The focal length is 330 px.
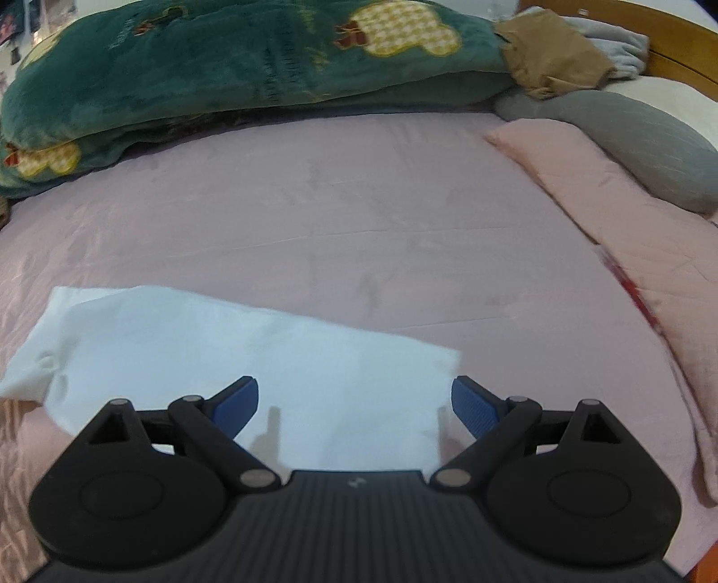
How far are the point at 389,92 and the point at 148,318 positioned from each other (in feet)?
2.130

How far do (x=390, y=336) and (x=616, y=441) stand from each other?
0.596 feet

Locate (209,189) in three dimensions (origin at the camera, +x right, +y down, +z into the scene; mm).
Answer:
(-211, -163, 425)

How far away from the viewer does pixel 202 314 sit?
0.836 ft

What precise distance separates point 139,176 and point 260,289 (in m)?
0.426

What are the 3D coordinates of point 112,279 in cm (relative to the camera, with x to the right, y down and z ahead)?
(-27.2, -2.6, 29.9)

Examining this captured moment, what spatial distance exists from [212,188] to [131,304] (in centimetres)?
22.8

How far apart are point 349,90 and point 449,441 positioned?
65.4 cm

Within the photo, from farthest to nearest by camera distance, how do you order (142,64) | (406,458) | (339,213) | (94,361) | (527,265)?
(142,64) → (339,213) → (527,265) → (94,361) → (406,458)

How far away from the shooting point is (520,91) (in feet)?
2.003

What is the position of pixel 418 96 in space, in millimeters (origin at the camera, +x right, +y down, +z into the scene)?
(142, -470, 645)

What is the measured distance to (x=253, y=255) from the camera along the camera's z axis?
32.2 cm

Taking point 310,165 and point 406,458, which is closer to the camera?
point 406,458

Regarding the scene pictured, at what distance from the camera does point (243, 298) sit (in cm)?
28.0

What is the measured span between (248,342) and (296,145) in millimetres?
418

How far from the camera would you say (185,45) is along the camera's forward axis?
0.438 m

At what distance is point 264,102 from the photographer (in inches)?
22.06

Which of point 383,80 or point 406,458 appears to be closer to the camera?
point 406,458

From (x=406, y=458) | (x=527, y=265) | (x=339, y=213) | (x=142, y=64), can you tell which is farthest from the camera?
(x=142, y=64)

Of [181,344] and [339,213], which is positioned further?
[339,213]

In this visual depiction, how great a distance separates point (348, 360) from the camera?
22.4 centimetres

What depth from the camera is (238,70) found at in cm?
49.1

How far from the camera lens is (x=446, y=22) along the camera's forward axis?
1.645ft
